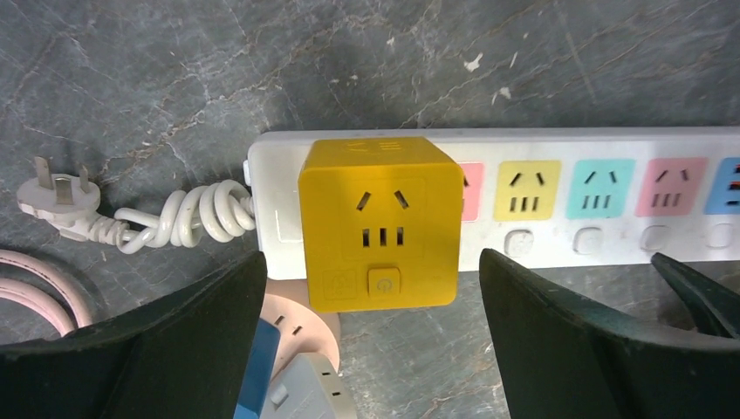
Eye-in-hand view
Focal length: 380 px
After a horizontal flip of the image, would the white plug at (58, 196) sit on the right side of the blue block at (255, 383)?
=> yes
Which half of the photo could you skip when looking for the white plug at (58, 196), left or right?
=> right
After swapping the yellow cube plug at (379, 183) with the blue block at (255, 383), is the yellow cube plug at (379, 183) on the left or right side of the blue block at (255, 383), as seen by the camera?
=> left
